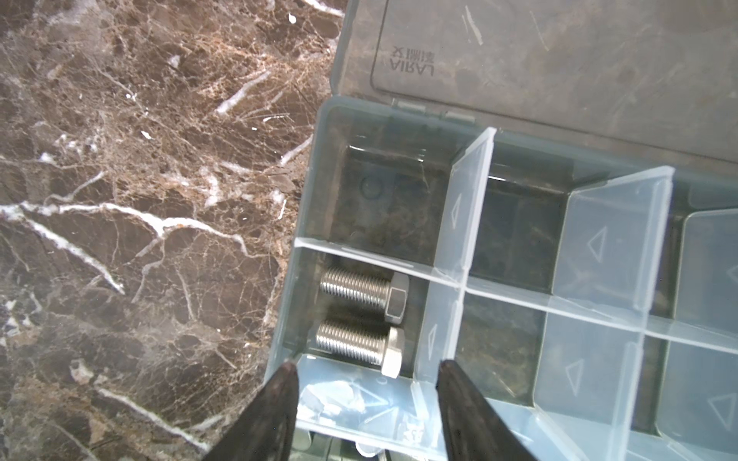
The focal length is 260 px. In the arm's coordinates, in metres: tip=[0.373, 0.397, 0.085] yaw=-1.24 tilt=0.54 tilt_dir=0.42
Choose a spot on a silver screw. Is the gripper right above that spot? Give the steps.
Silver screw: pixel (378, 349)
Going straight down, the gripper lands at: (374, 329)
Gap right in the picture ≈ 0.002 m
Gap up in the picture ≈ -0.008 m
Picture right, in the arm's axes = (cos(yaw), sin(yaw)) = (cos(-1.24), sin(-1.24)) = (0.325, -0.946)
Picture up, in the arm's axes = (-sin(yaw), cos(yaw)) = (0.946, 0.325)
Move = gap right × picture right + gap up × picture up = 0.002 × (0.325, -0.946) + (-0.008) × (0.946, 0.325) = (-0.007, -0.004) m
Target = tip + move = (0.373, 0.397) + (-0.007, -0.004) = (0.366, 0.393) m
Distance to move = √((-0.007)² + (-0.004)²) = 0.008 m
Lined up (within 0.02 m)? 0.008 < 0.02, so yes
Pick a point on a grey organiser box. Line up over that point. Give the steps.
Grey organiser box: pixel (557, 224)
Going straight down, the gripper lands at: (374, 329)
Gap right in the picture ≈ 0.112 m
Gap up in the picture ≈ 0.058 m
Picture right, in the arm's axes = (cos(yaw), sin(yaw)) = (cos(-1.24), sin(-1.24)) = (0.325, -0.946)
Picture up, in the arm's axes = (-sin(yaw), cos(yaw)) = (0.946, 0.325)
Move = gap right × picture right + gap up × picture up = 0.112 × (0.325, -0.946) + 0.058 × (0.946, 0.325) = (0.091, -0.087) m
Target = tip + move = (0.373, 0.397) + (0.091, -0.087) = (0.464, 0.310) m
Distance to move = √(0.091² + (-0.087)²) = 0.126 m
Lined up before moving (within 0.02 m)? 0.126 ≥ 0.02, so no
